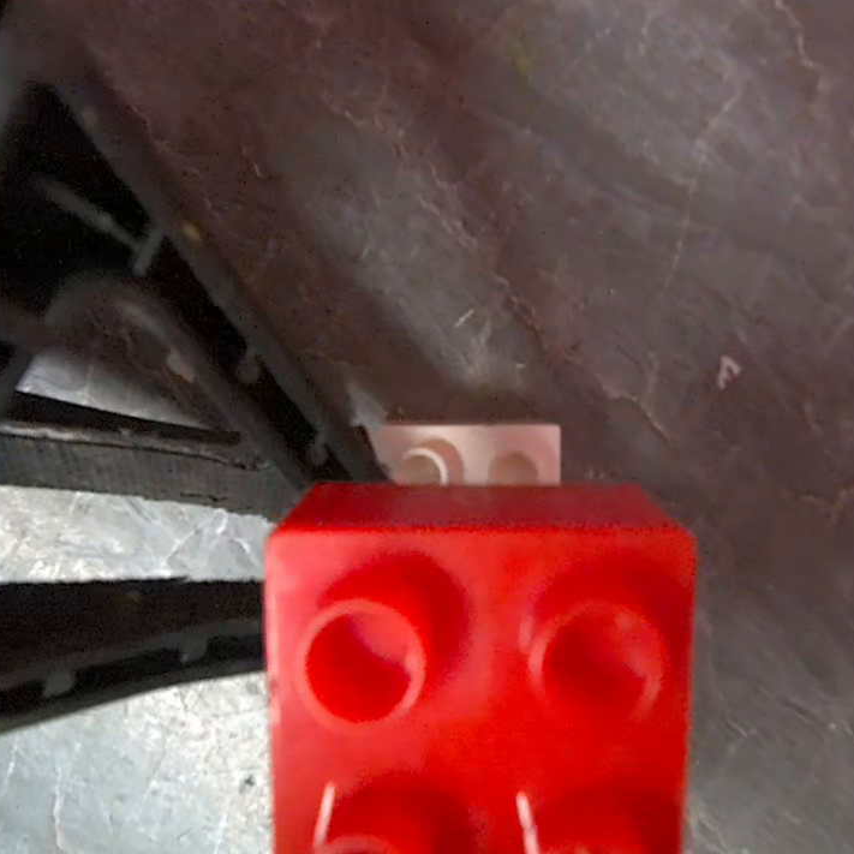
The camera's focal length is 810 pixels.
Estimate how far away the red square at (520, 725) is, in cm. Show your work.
True size ≈ 3.1 cm
Edges: (271, 723), (687, 727)
Size in the image = √((687 - 271)² + (727 - 723)²) = 416 px
Depth = focal length · true size / size in the image = 810 · 3.1 / 416 = 6.0 cm
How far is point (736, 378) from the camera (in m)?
0.157
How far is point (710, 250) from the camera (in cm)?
15.5
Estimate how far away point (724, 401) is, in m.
0.158
